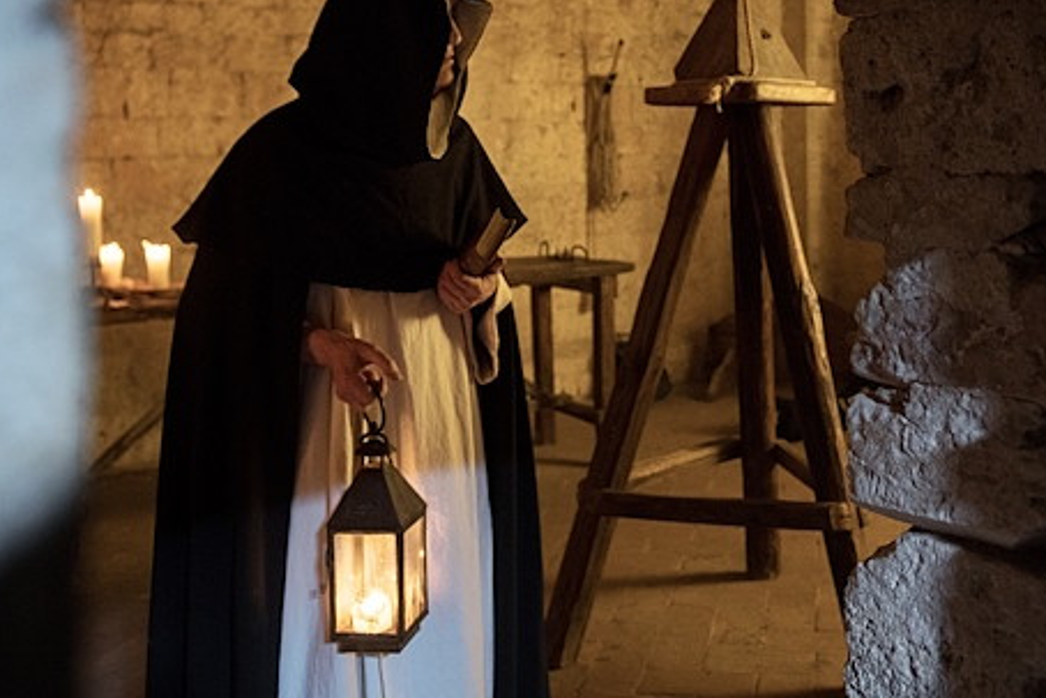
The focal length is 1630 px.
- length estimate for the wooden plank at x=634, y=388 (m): 1.30
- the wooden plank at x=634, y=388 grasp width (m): 0.09
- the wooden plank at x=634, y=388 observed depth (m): 3.68
